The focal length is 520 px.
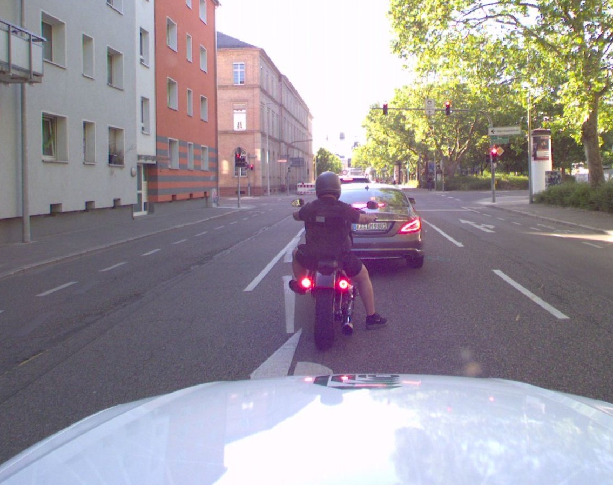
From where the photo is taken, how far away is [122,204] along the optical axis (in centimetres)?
1952

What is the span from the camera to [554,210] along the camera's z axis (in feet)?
67.3

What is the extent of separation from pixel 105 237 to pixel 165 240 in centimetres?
186

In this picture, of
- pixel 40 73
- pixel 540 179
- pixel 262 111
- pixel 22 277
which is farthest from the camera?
pixel 262 111

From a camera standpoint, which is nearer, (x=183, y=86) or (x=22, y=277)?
(x=22, y=277)

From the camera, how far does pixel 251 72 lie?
4768cm

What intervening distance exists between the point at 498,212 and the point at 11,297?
19546 millimetres

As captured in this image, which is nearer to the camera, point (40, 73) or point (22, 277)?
point (22, 277)

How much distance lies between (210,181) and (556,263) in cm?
2411

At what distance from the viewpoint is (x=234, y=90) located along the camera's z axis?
4803 cm

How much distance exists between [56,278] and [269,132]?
150 ft

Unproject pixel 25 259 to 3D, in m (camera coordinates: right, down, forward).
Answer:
(-5.62, 0.27, 11.25)

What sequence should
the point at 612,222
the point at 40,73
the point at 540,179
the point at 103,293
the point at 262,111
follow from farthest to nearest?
the point at 262,111, the point at 540,179, the point at 612,222, the point at 40,73, the point at 103,293

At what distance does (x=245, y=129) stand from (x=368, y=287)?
45177 millimetres

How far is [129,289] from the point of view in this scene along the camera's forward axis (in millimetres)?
8183

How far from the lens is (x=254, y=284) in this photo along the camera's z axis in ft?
26.1

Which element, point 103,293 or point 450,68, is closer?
point 103,293

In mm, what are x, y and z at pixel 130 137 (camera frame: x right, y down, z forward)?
(-6528, -3976, 20019)

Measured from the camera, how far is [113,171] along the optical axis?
18779 mm

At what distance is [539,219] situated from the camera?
1885 centimetres

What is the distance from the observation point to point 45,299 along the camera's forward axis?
7701 mm

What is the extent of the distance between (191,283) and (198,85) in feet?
73.0

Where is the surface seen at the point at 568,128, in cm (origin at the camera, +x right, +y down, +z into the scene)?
(1067, -455, 2000)
